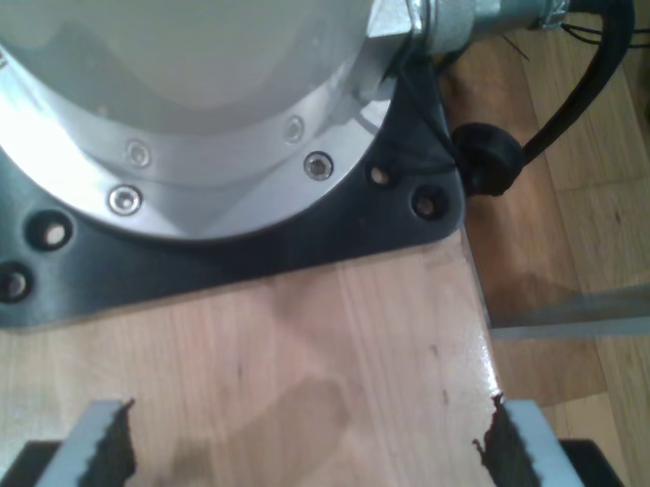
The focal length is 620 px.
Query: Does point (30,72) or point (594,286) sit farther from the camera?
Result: Point (594,286)
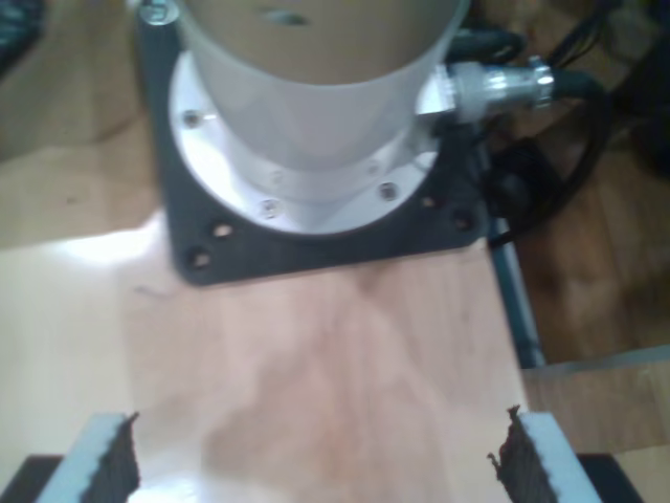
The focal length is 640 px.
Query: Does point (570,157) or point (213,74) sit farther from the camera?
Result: Point (570,157)
